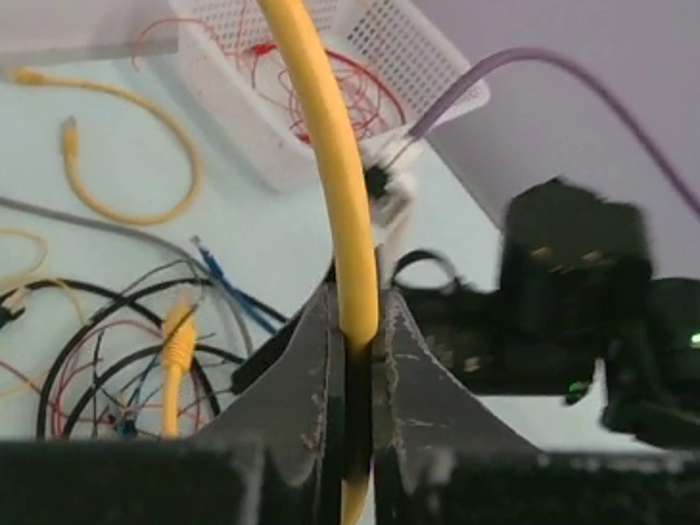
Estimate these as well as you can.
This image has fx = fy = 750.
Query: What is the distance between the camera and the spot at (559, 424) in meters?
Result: 0.799 m
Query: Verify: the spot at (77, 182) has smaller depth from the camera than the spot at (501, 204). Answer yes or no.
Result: Yes
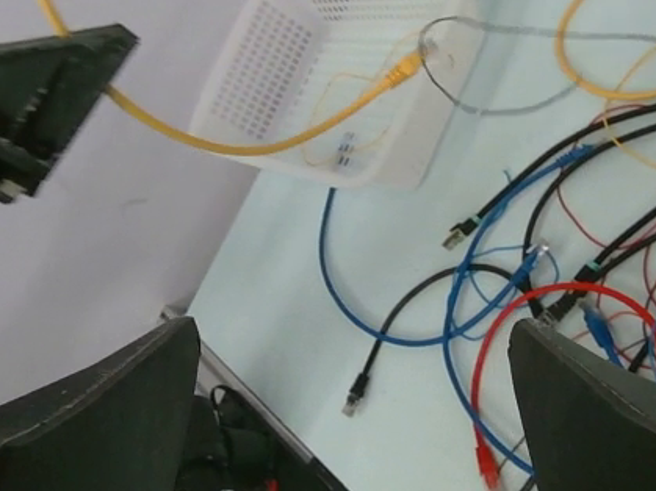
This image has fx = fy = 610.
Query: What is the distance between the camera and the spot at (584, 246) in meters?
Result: 0.496 m
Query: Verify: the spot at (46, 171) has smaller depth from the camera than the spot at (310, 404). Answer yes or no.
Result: Yes
